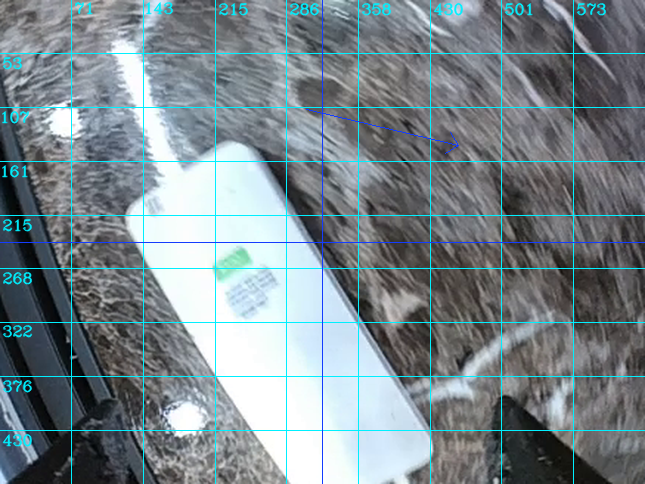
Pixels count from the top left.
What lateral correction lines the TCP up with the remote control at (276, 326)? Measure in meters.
Left by 0.01 meters
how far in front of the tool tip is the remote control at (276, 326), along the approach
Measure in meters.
~0.07 meters
